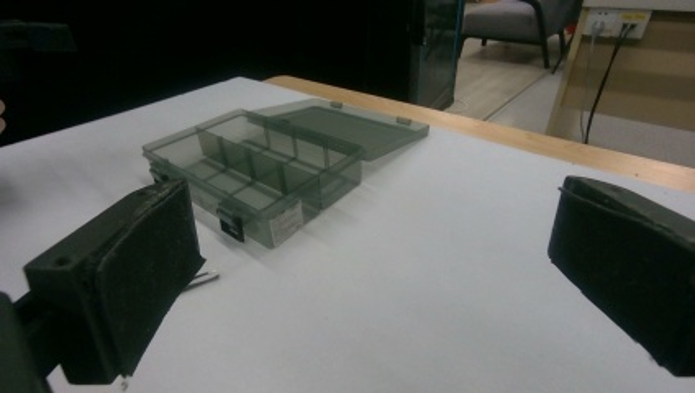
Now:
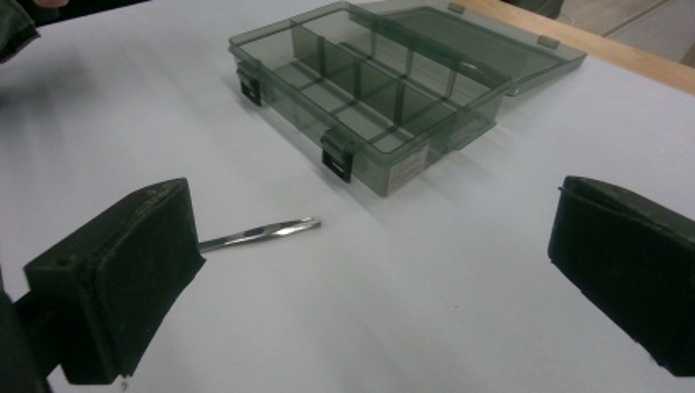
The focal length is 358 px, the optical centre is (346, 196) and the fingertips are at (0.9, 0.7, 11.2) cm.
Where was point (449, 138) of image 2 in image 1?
[321, 196]
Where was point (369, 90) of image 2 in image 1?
[263, 172]
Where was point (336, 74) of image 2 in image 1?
[239, 164]
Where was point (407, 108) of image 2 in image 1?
[290, 181]
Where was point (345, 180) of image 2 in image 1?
[240, 241]
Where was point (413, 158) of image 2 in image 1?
[290, 213]
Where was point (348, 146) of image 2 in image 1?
[236, 212]
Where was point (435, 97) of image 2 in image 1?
[316, 170]
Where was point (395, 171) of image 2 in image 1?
[275, 224]
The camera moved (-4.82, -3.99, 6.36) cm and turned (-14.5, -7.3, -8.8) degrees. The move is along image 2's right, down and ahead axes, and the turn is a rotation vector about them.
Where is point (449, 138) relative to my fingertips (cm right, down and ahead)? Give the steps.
Same point in image 1: (321, 196)
Lens distortion: small
Corrected for the turn = (321, 196) rotated by (14.5, 7.3, 8.8) degrees = (374, 103)
Parallax in x = 374 - 449 = -75 px
Pixels from centre = 374 - 346 = 28 px
Depth = (focal length * move right - pixels from centre * move ahead) / parallax = (358 * (-4.82) - 28 * 6.36) / (-75) = (-1725.56 - 178.08) / (-75) = -1903.64 / (-75) = 25.4 cm
Right of the camera = (x - centre x) * depth / focal length = (449 - 346) * 25.4 / 358 = 7.3 cm
Down from the camera = (y - centre y) * depth / focal length = (138 - 196) * 25.4 / 358 = -4.1 cm
From the fingertips = (right, down, depth) - fingertips = (7.3, -4.1, 25.4) - (0.9, 0.7, 11.2) = (6.4, -4.8, 14.2) cm
If I closed now, would that point be between the fingertips? no
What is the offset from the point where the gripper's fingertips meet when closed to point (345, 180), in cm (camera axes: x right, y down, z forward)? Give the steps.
Same point in image 1: (240, 241)
Lens distortion: small
Corrected for the turn = (240, 241) rotated by (14.5, 7.3, 8.8) degrees = (289, 137)
Parallax in x = 289 - 345 = -56 px
Pixels from centre = 289 - 346 = -57 px
Depth = (focal length * move right - pixels from centre * move ahead) / parallax = (358 * (-4.82) - (-57) * 6.36) / (-56) = (-1725.56 - (-362.52)) / (-56) = -1363.04 / (-56) = 24.3 cm
Right of the camera = (x - centre x) * depth / focal length = (345 - 346) * 24.3 / 358 = -0.1 cm
Down from the camera = (y - centre y) * depth / focal length = (180 - 196) * 24.3 / 358 = -1.1 cm
From the fingertips = (right, down, depth) - fingertips = (-0.1, -1.1, 24.3) - (0.9, 0.7, 11.2) = (-1.0, -1.8, 13.1) cm
If I closed now, would that point be between the fingertips? no
